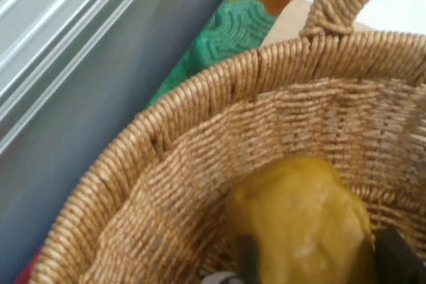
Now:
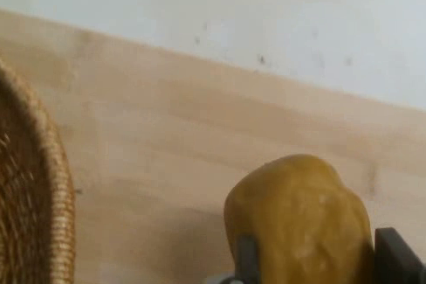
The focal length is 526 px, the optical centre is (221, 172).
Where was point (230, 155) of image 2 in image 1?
out of view
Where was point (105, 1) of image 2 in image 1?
out of view
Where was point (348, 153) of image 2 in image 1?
out of view
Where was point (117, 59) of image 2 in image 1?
out of view
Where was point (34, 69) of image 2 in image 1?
out of view
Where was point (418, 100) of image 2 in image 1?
out of view
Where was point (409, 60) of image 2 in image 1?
out of view
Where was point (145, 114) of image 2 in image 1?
out of view
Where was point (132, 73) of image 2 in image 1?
out of view
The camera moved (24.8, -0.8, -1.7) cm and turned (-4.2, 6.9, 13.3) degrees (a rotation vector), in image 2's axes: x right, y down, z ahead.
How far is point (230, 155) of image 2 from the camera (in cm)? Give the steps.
Match in image 1: out of view, so can't triangulate
Depth ≈ 30.9 cm
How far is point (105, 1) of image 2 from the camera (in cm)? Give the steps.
Match in image 1: out of view, so can't triangulate
Depth ≈ 34.4 cm
